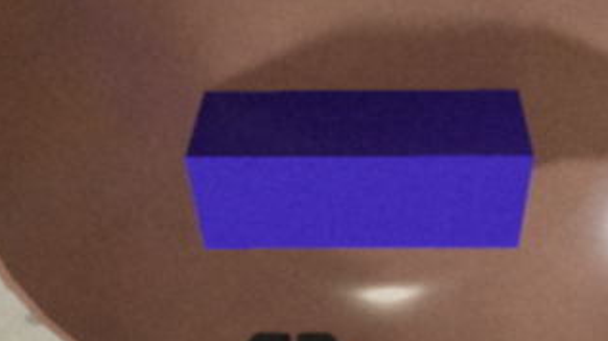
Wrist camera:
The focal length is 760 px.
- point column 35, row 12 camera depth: 15.6 cm
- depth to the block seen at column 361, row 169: 17.5 cm
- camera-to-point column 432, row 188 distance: 17.7 cm
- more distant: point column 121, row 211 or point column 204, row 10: point column 121, row 211
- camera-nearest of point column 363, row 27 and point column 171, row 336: point column 363, row 27
